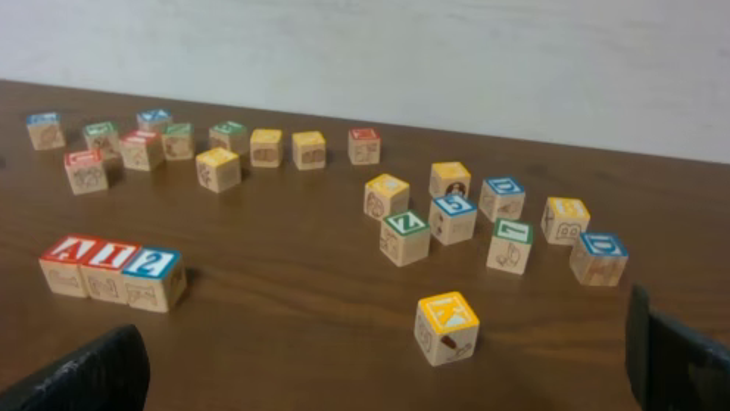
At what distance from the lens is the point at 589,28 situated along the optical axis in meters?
0.523

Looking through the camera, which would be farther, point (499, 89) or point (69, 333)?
point (499, 89)

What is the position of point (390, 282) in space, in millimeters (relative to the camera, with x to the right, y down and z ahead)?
(20, 59, 369)

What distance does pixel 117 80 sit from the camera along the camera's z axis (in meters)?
0.667

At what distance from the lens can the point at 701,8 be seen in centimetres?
49.3

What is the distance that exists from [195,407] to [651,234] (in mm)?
408

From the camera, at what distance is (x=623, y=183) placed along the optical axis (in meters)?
0.518

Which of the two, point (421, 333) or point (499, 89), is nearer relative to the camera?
point (421, 333)

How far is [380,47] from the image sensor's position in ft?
1.895

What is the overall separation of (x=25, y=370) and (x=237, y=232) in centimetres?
17.3

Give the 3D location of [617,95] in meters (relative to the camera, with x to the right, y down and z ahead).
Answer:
(0.302, -0.132, 0.555)

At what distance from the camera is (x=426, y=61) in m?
0.575

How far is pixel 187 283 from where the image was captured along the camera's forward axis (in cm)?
35.9

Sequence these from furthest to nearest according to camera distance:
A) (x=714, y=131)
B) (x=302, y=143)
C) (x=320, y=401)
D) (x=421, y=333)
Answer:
(x=714, y=131) → (x=302, y=143) → (x=421, y=333) → (x=320, y=401)

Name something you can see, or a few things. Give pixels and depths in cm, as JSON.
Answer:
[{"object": "lone yellow-topped block", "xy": [445, 327], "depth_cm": 29.1}, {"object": "tighter group", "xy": [504, 199], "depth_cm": 42.7}]

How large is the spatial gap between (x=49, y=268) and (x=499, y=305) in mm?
318

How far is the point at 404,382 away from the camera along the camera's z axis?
11.57 inches

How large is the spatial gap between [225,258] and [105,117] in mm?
351
